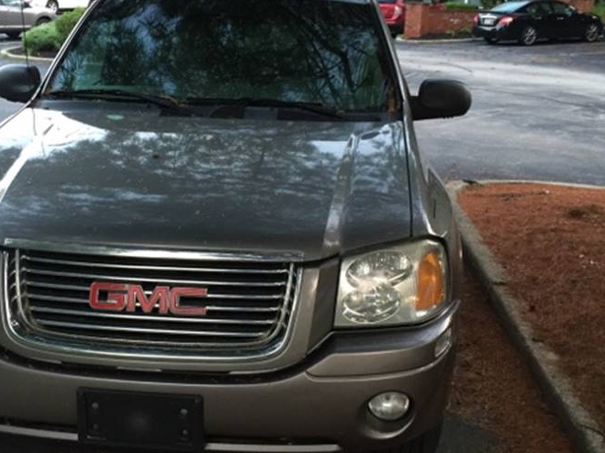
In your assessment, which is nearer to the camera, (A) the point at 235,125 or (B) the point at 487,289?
(A) the point at 235,125

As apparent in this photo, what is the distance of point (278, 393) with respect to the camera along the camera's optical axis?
105 inches

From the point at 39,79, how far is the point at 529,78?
669 inches

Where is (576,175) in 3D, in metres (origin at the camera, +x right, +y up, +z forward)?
(2.84, 0.53, 9.27)

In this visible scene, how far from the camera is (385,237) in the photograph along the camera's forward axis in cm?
284

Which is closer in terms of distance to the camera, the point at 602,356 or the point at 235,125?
the point at 235,125

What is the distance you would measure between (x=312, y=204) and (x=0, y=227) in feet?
3.35

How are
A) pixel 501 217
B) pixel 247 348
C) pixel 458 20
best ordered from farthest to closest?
pixel 458 20 → pixel 501 217 → pixel 247 348

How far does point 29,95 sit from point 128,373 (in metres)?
2.14

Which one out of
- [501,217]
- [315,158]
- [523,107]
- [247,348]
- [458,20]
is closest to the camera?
[247,348]

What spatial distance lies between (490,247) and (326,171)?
9.97 feet

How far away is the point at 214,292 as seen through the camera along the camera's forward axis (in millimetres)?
2694

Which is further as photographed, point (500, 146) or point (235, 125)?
point (500, 146)

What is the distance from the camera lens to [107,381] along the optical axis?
267 cm

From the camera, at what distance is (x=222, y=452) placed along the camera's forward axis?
108 inches

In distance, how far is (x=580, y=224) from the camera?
21.2 ft

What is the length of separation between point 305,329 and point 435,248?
546 millimetres

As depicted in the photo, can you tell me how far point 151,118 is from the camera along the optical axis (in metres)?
3.70

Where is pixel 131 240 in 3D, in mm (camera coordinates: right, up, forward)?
(-528, -44, 2680)

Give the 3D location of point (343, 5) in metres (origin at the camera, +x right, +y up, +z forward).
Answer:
(0.21, 1.14, 4.52)

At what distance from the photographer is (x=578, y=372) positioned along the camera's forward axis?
13.6ft

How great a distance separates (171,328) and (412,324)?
0.77m

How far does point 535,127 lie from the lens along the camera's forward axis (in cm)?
1274
